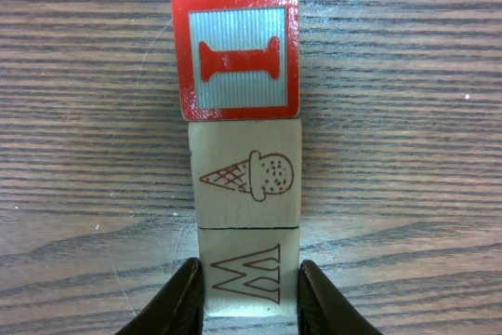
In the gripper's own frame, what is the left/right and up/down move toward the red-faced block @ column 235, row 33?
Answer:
0.003 metres left; 0.070 metres up.
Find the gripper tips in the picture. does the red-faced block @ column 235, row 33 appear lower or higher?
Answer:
Higher.
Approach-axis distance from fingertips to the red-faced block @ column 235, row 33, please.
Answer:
0.006 metres.
